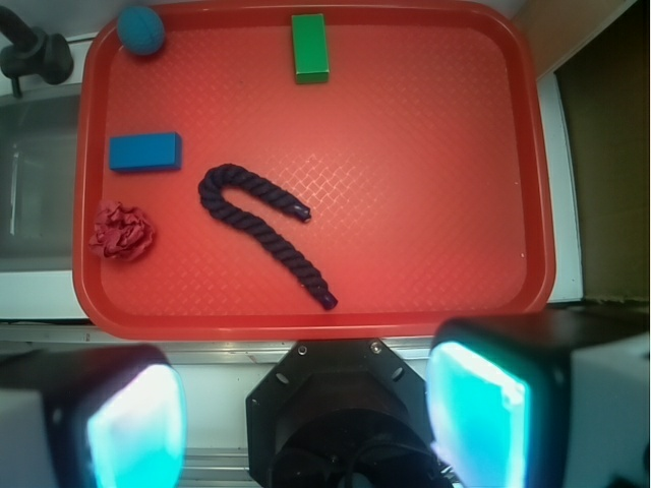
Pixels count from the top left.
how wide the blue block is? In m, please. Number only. 0.031
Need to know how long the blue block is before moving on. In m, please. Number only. 0.062
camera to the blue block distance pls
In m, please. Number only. 0.279
